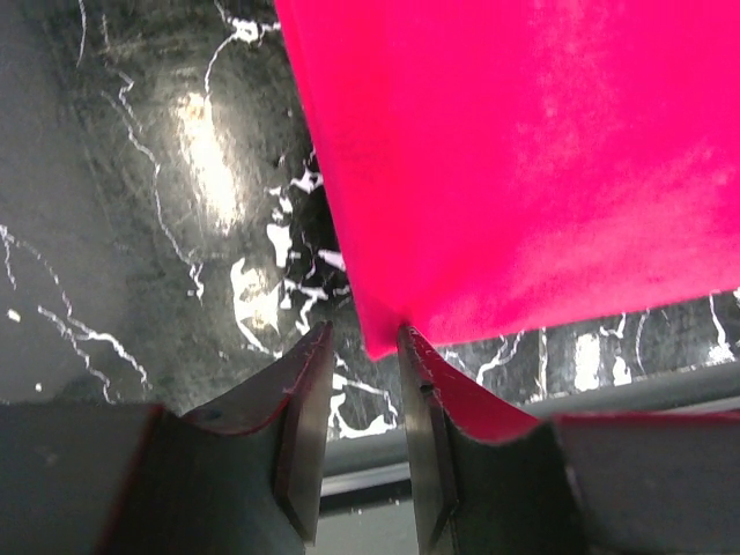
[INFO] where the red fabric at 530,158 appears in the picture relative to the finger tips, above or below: above
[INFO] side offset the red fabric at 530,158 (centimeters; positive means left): -4.9
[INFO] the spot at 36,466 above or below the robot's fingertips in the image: below
